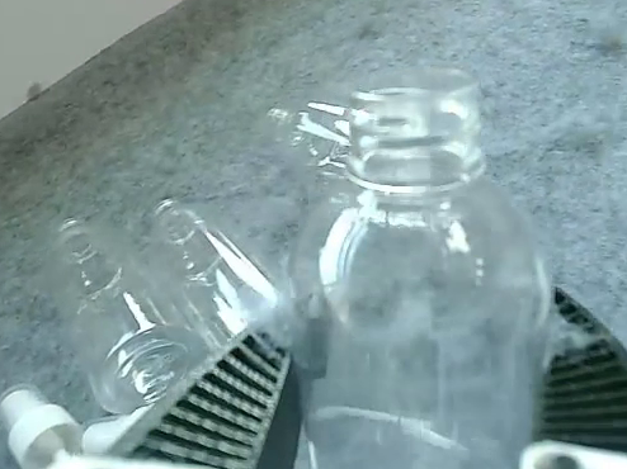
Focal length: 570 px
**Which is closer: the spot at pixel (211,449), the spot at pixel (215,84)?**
the spot at pixel (211,449)

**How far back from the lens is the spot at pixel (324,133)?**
around 33.2 cm

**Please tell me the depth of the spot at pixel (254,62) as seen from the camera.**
around 41.0 cm

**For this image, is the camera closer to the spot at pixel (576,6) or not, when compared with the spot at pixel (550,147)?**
no

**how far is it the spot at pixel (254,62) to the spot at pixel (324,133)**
around 11.3 cm

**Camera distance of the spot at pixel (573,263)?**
around 22.8 cm

